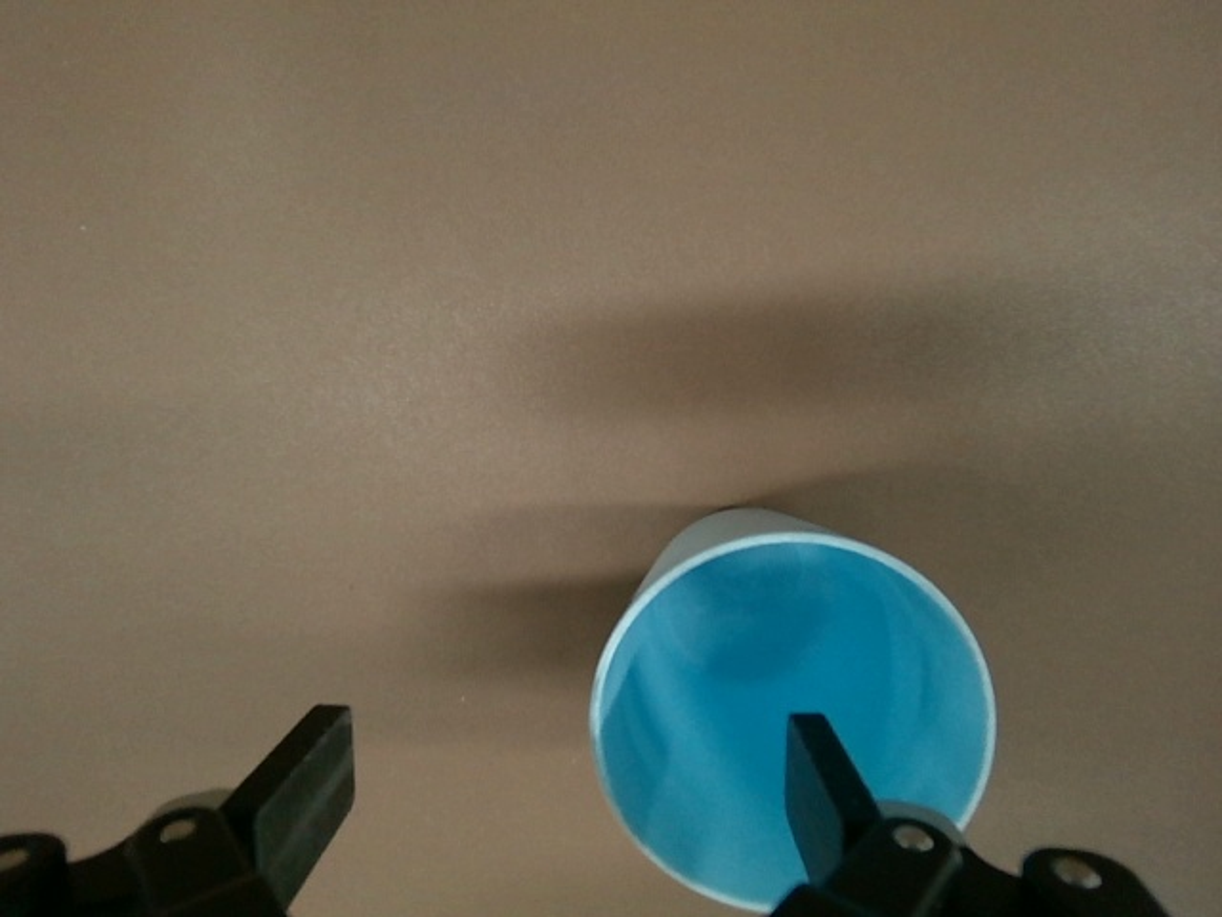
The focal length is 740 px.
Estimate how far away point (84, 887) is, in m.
0.10
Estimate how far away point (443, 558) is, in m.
0.22
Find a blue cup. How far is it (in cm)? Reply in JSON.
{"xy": [766, 616], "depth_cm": 21.7}
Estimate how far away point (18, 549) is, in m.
0.23
